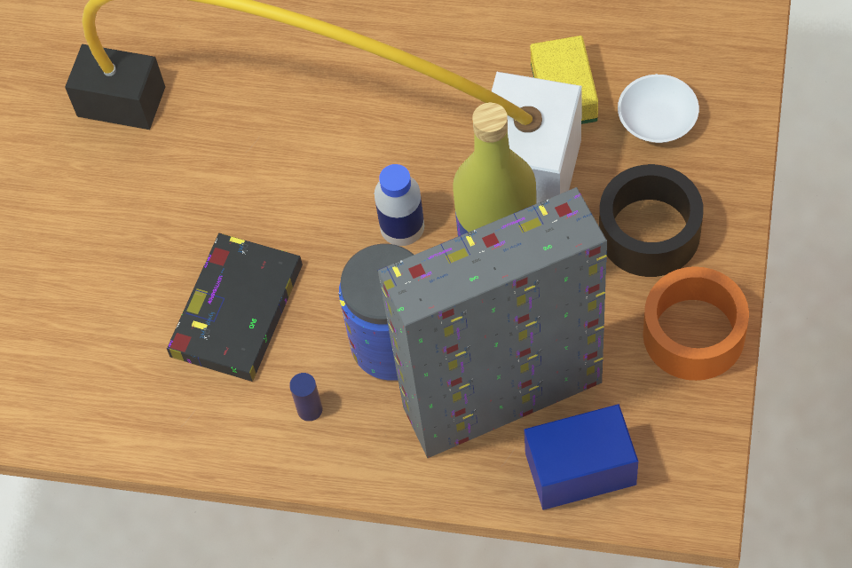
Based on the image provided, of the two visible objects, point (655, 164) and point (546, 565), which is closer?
point (655, 164)

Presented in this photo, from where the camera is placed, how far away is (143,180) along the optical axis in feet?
6.605

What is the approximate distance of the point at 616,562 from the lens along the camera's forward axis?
2519 millimetres

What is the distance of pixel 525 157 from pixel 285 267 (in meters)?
0.266

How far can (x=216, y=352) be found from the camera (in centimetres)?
189.1

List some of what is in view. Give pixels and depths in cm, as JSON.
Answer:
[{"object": "block", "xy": [580, 456], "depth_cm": 177.2}]

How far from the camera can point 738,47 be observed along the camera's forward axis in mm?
2041

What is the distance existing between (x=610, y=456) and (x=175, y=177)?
0.561 meters

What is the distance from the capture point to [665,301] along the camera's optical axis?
1885mm

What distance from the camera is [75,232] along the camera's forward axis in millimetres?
1990

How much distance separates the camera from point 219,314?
6.269 ft

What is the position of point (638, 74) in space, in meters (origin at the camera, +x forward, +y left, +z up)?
(2.034, -0.223, 0.221)

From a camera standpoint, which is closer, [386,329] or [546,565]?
[386,329]

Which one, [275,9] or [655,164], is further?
[655,164]

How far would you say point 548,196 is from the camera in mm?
1909

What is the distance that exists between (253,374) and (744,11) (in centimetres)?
65.6

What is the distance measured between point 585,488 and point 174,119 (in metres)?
0.606

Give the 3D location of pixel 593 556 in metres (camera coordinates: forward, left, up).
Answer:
(2.525, -0.218, -0.355)
